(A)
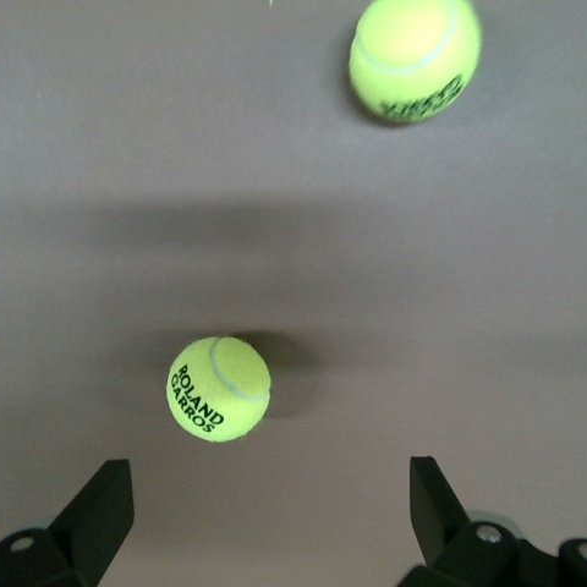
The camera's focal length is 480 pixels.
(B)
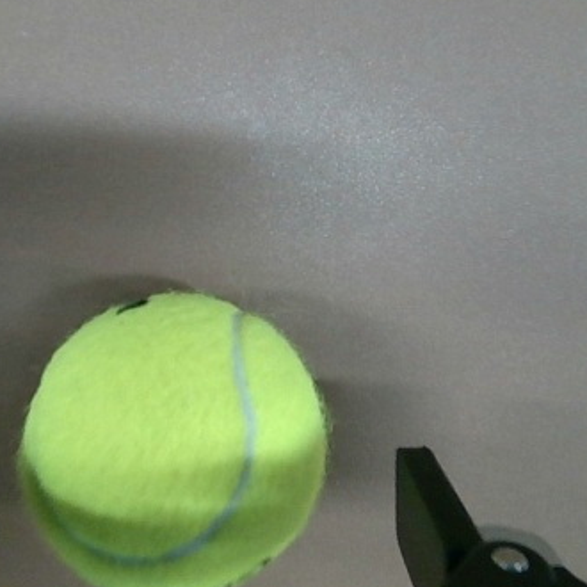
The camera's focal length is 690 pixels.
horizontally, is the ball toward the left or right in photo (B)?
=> left
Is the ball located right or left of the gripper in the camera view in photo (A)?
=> right
